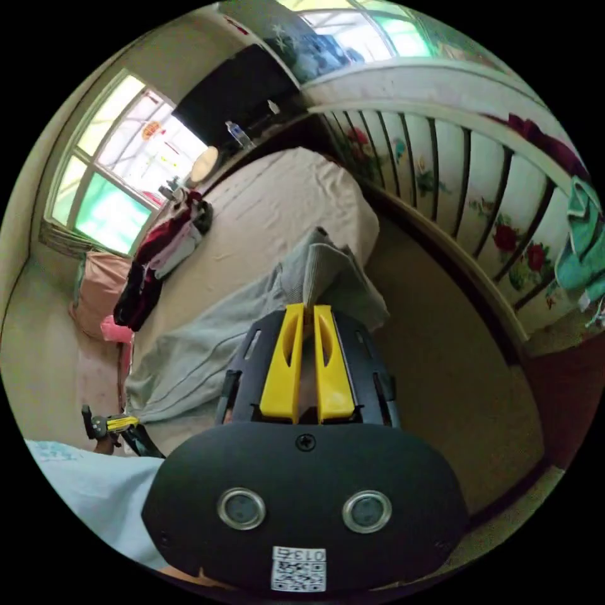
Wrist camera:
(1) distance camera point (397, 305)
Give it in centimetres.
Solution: About 103.5 centimetres from the camera.
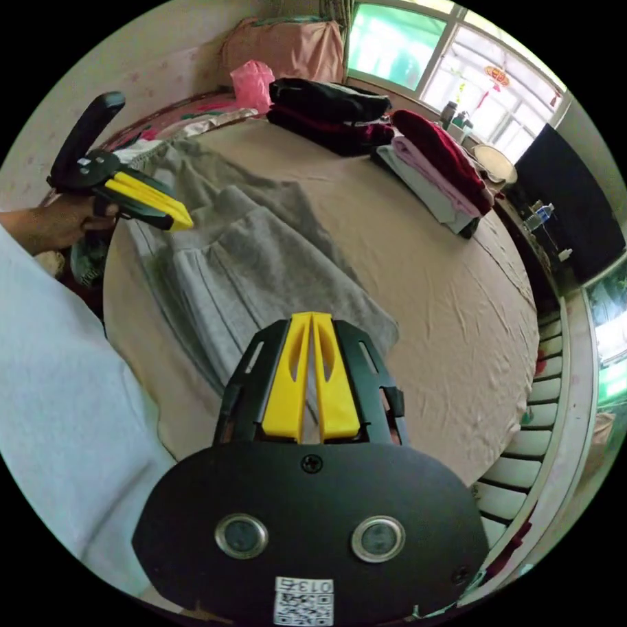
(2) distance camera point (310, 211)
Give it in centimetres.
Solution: About 31.6 centimetres from the camera.
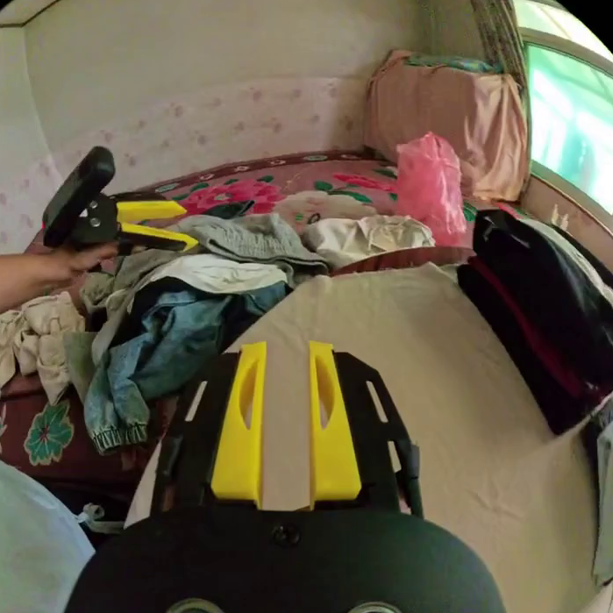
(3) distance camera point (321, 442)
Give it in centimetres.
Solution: About 6.7 centimetres from the camera.
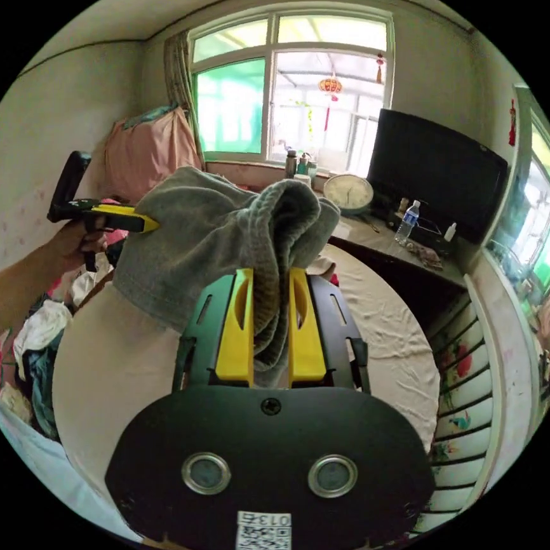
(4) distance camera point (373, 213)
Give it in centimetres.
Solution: About 123.0 centimetres from the camera.
